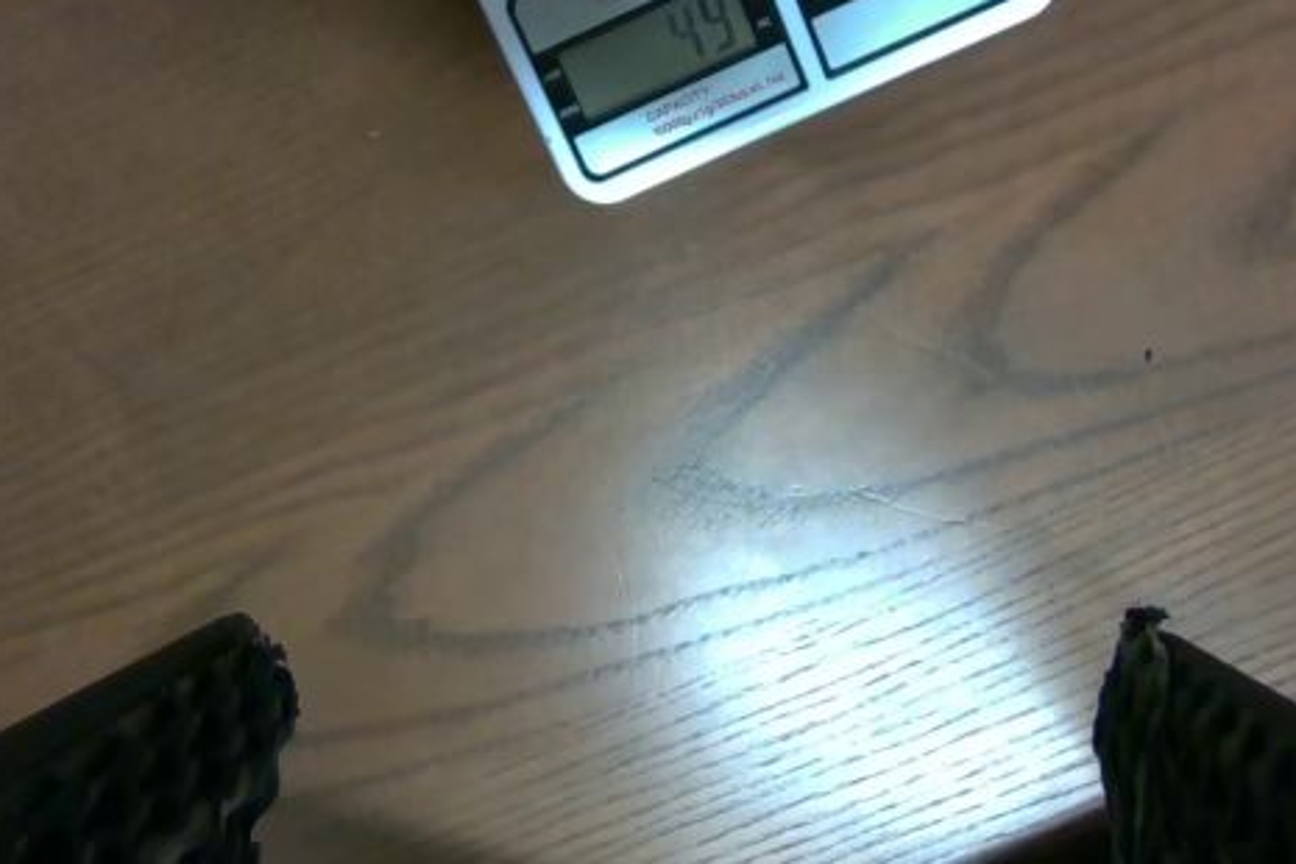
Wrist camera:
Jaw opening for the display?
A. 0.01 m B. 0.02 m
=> B
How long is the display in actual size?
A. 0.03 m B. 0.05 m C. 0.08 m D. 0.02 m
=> B
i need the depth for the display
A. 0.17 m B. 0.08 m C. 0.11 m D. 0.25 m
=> D
